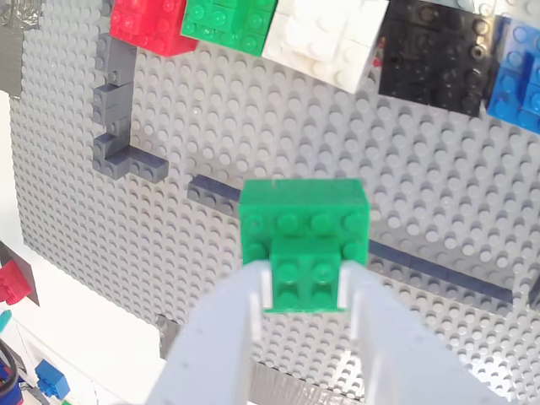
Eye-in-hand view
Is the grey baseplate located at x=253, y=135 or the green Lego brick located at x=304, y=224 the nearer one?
The green Lego brick
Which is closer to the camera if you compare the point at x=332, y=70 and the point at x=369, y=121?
The point at x=332, y=70
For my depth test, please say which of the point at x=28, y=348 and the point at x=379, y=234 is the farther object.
The point at x=28, y=348
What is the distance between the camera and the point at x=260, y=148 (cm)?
18.4 cm
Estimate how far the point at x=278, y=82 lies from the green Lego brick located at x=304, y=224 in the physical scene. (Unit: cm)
7.0 cm
